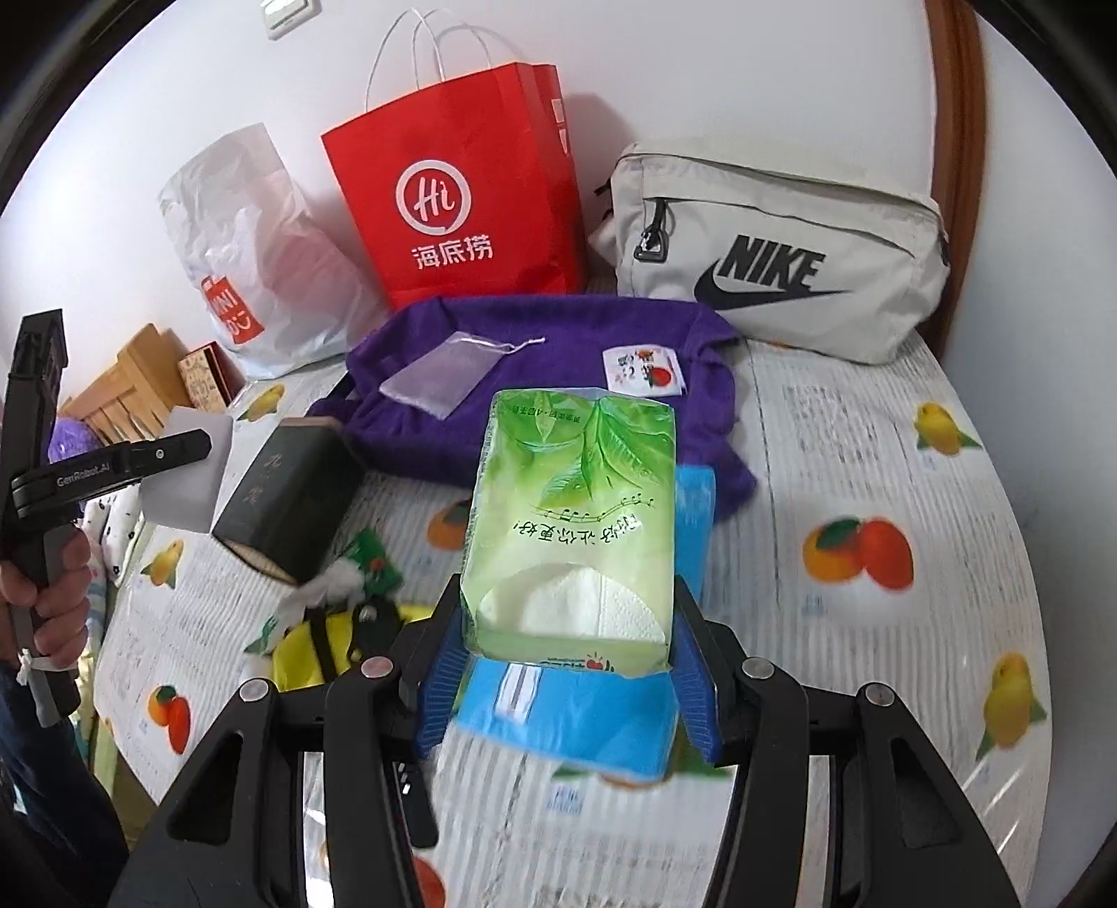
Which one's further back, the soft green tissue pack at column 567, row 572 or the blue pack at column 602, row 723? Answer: blue pack
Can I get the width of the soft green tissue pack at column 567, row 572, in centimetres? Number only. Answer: 5.3
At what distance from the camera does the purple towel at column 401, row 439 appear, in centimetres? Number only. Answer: 29.8
